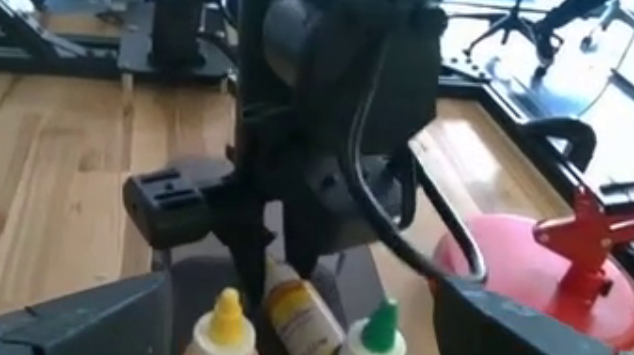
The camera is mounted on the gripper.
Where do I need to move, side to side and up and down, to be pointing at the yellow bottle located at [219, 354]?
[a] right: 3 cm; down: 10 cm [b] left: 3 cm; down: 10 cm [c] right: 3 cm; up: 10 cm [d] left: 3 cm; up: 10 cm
b

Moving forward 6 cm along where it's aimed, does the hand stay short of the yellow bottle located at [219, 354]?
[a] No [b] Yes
b

